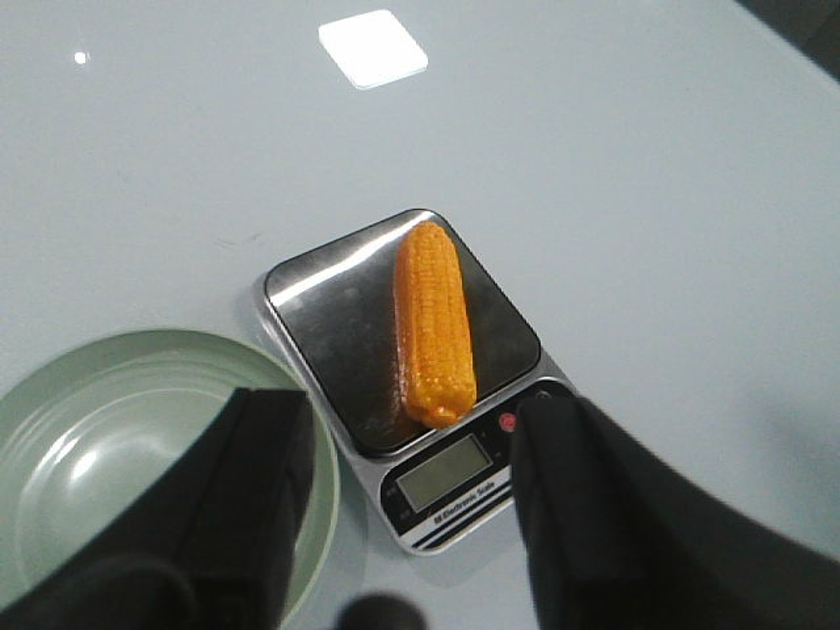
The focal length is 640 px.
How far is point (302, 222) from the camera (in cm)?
48.1
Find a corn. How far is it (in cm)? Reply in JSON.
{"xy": [433, 324], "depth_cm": 36.1}
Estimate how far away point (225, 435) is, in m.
0.097
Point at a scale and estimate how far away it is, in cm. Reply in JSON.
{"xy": [436, 484], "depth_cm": 36.4}
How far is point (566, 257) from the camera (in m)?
0.500
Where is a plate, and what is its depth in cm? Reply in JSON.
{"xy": [97, 423], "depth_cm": 36.9}
